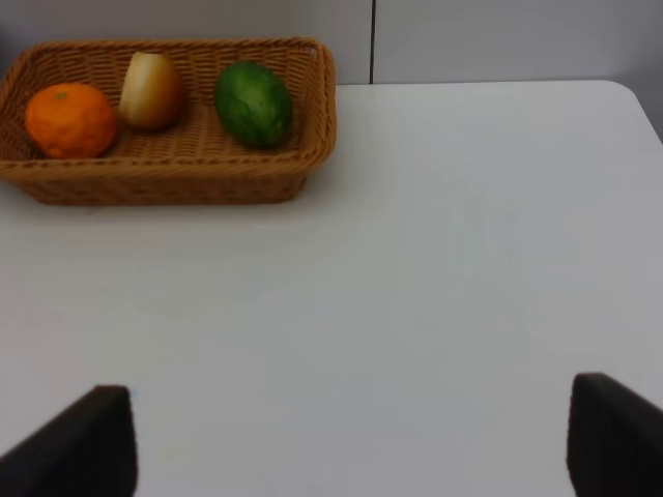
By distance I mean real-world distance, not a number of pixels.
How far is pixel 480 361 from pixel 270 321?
0.500 ft

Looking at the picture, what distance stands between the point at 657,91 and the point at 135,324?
60.6 centimetres

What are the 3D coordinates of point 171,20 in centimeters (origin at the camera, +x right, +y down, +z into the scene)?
(-15.7, -23.1, 62.6)

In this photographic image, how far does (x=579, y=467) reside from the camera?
11.6cm

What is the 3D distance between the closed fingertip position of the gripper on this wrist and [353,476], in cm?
28.0

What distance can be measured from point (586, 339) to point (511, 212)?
0.136 metres

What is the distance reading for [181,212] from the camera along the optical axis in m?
0.547

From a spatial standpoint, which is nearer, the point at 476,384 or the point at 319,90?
the point at 476,384

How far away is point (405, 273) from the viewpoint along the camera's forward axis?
49.3cm

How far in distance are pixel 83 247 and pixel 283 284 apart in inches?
6.76

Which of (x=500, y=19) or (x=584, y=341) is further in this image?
(x=500, y=19)

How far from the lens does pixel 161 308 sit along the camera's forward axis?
47.2 cm

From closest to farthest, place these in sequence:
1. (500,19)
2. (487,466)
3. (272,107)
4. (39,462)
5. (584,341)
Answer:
(39,462), (487,466), (584,341), (272,107), (500,19)

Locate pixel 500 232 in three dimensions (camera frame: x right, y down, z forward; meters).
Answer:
(0.144, -0.017, 0.524)

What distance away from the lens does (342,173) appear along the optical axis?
0.582m

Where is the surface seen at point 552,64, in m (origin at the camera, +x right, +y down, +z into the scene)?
(0.238, -0.201, 0.672)

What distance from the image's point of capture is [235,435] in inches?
15.69

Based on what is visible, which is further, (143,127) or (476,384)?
(143,127)

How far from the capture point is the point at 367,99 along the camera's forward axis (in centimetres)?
66.7

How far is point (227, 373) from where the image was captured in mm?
431

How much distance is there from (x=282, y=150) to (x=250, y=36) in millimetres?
135

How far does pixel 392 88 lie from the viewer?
0.683 meters

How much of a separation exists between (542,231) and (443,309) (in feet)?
0.406

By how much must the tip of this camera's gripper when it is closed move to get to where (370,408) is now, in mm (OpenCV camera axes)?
(22, 72, 291)

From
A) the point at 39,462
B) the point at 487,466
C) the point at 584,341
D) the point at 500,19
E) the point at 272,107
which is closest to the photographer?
the point at 39,462

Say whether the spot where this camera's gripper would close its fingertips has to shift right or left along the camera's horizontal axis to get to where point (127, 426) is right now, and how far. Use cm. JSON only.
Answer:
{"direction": "left", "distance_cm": 4.2}

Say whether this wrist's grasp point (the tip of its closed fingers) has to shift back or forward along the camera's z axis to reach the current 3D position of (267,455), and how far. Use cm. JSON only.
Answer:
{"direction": "forward", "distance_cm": 27.0}
